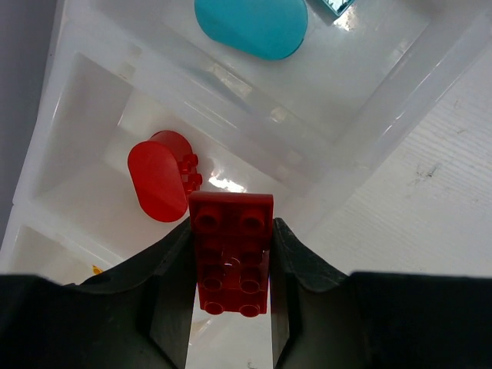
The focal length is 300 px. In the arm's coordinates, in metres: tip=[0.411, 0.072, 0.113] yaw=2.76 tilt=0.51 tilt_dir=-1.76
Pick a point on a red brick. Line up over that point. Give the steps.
Red brick: at (231, 254)
Where the gripper would land: (231, 223)
Gap right in the picture: about 0.004 m
Gap up in the picture: about -0.001 m
Picture right, in the arm's axes = (cos(yaw), sin(yaw)) = (cos(2.76), sin(2.76)) = (-0.928, 0.372)
Picture up, in the arm's axes = (-sin(yaw), cos(yaw)) = (-0.372, -0.928)
Move = gap right * picture right + gap up * picture up = 0.004 * (-0.928, 0.372) + (-0.001) * (-0.372, -0.928) = (-0.003, 0.002) m
New position = tip + move = (0.411, 0.072) + (-0.003, 0.002) = (0.408, 0.074) m
Distance to move = sqrt((-0.003)^2 + 0.002^2) = 0.004 m
Lined up before moving (within 0.02 m)? 0.004 < 0.02, so yes
